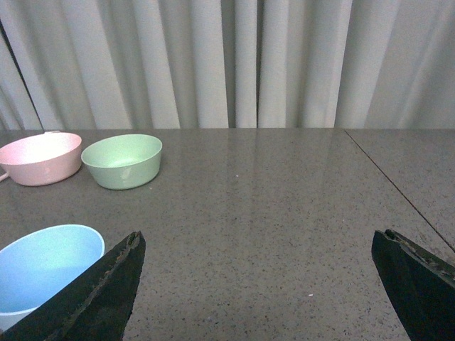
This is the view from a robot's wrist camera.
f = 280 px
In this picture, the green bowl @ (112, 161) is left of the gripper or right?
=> left
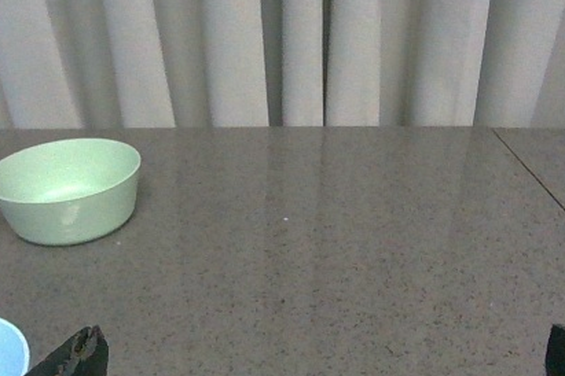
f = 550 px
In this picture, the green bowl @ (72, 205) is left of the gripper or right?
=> left
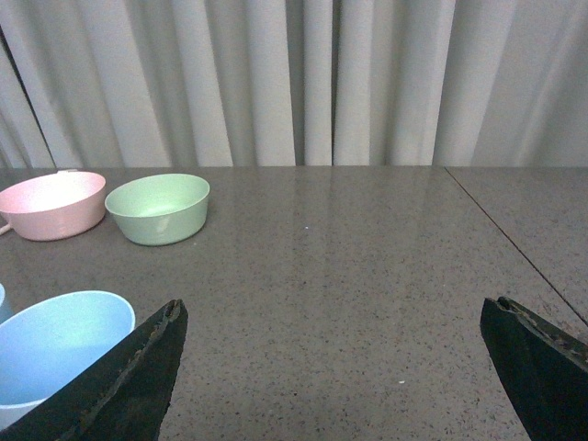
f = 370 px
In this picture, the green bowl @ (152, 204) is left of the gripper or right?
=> left
